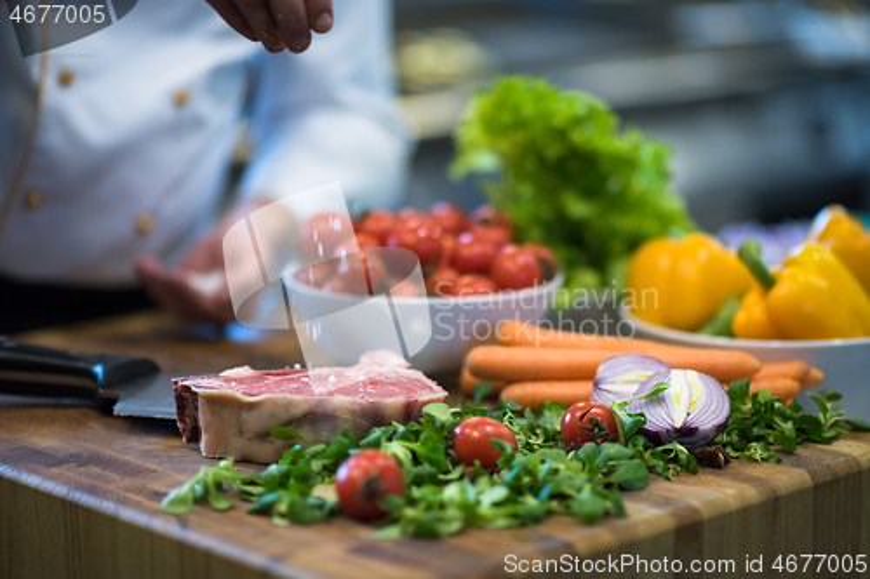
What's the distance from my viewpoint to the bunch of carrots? Around 90.2 cm
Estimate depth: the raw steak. Around 79.2 cm
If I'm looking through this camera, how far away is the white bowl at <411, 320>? Around 94.4 cm
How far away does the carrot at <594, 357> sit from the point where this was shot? Around 89.8 cm
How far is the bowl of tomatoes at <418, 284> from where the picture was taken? Around 96.1 cm
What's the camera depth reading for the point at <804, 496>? Around 76.5 cm
